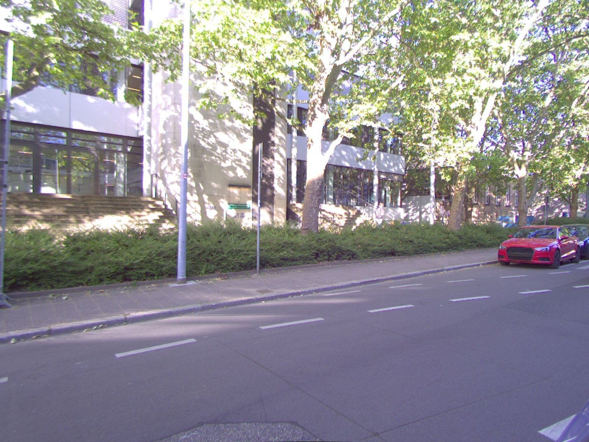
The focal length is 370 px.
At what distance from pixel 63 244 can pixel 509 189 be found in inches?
1933

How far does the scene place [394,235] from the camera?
558 inches

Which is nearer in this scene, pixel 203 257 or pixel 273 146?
pixel 203 257

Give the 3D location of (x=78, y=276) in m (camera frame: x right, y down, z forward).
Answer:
(-4.18, 1.04, 7.28)

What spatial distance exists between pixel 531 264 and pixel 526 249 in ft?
2.83

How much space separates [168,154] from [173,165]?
56cm

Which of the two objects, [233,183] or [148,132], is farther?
[233,183]

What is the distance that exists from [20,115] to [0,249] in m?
13.3

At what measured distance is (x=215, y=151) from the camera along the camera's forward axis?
17363 mm

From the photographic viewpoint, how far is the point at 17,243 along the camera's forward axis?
23.7 ft

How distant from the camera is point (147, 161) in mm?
16479

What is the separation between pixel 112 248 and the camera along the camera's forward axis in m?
8.03

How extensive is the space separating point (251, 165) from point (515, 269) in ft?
40.7

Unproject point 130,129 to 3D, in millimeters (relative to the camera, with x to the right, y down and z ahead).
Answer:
(-8661, -4680, 19645)

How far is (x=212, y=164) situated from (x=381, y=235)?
28.3ft

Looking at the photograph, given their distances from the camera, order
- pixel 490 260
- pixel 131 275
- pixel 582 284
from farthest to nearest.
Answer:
pixel 490 260 > pixel 582 284 > pixel 131 275

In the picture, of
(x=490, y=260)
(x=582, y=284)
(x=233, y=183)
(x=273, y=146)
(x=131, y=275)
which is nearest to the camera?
(x=131, y=275)

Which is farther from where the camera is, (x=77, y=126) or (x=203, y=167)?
(x=77, y=126)

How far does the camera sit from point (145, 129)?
53.8 feet

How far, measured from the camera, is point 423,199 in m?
42.9

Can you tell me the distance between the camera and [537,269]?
1125 centimetres

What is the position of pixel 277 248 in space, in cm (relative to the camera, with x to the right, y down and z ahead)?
(-48, 73, 1031)

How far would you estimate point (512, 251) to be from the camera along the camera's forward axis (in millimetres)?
12193
